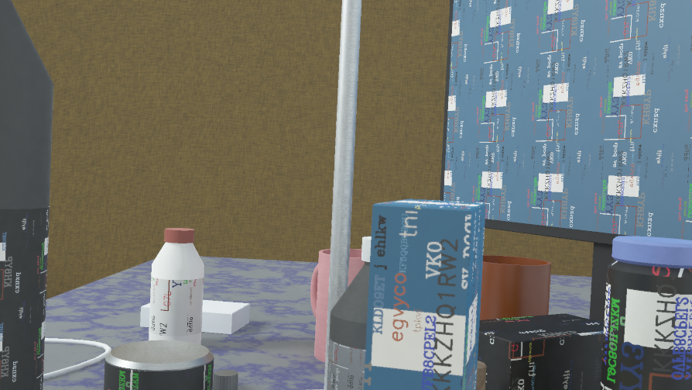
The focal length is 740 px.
viewer distance to the bottle @ (x=176, y=289) (centimetres) = 73.7
far object the spot at pixel (x=52, y=360) vs the can @ (x=159, y=366) = spot at pixel (x=52, y=360)
greater camera distance (the spot at pixel (x=585, y=229), the spot at pixel (x=515, y=242)) = spot at pixel (x=515, y=242)
depth at the spot at pixel (x=31, y=193) (centimetres) = 43.9
measured depth of the spot at pixel (x=451, y=20) (centimetres) = 101.8
range offset the spot at pixel (x=213, y=113) behind the spot at pixel (x=596, y=277) (centimetres) = 210.8
